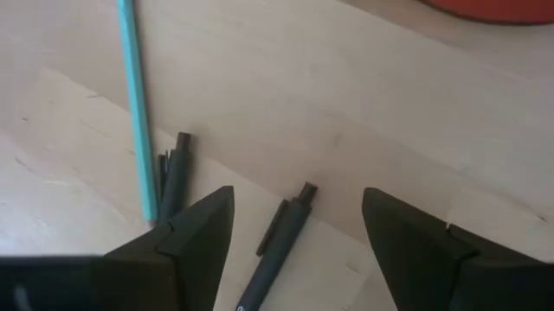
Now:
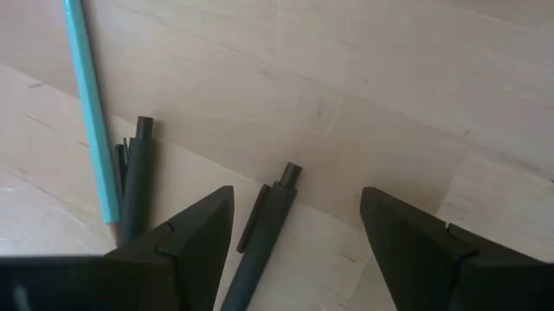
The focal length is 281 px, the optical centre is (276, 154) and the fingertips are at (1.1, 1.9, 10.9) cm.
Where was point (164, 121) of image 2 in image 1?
[200, 136]
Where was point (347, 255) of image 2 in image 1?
[352, 266]
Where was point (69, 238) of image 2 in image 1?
[113, 231]
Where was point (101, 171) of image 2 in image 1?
[145, 176]
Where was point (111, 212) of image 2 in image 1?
[151, 212]
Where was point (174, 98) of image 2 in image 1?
[210, 119]
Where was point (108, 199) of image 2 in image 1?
[149, 199]
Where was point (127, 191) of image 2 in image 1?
[166, 194]
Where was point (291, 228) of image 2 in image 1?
[304, 240]
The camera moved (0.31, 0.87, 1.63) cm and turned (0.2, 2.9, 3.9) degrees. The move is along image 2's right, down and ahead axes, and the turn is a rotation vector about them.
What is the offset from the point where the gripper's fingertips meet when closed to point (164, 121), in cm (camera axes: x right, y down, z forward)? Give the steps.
In image 1: (200, 136)
Lens distortion: small
Without the rotation = (200, 136) rotated by (-0.2, -2.9, -3.9) degrees = (183, 142)
Disparity in y = 142 − 121 = 21 px
Pixels from centre = 142 − 154 = -12 px
Depth = (focal length × move down − pixels from centre × move ahead) / disparity = (281 × 0.87 − (-12) × 1.63) / 21 = (244.47 − (-19.56)) / 21 = 264.03 / 21 = 12.6 cm
Right of the camera = (x − centre x) × depth / focal length = (164 − 276) × 12.6 / 281 = -5.0 cm
Down from the camera = (y − centre y) × depth / focal length = (121 − 154) × 12.6 / 281 = -1.5 cm
From the fingertips = (right, down, depth) − fingertips = (-5.0, -1.5, 12.6) − (1.1, 1.9, 10.9) = (-6.1, -3.4, 1.7) cm
Between the fingers? no
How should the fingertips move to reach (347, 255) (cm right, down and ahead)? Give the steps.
In image 1: (352, 266)
Lens distortion: small
Without the rotation = (352, 266) rotated by (-0.2, -2.9, -3.9) degrees = (344, 261)
Disparity in y = 261 − 255 = 6 px, too small to triangulate
Depth ≈ 10.3 cm
Right of the camera = (x − centre x) × depth / focal length = (347 − 276) × 10.3 / 281 = 2.6 cm
Down from the camera = (y − centre y) × depth / focal length = (255 − 154) × 10.3 / 281 = 3.7 cm
From the fingertips = (right, down, depth) − fingertips = (2.6, 3.7, 10.3) − (1.1, 1.9, 10.9) = (1.5, 1.8, -0.6) cm
Between the fingers? maybe
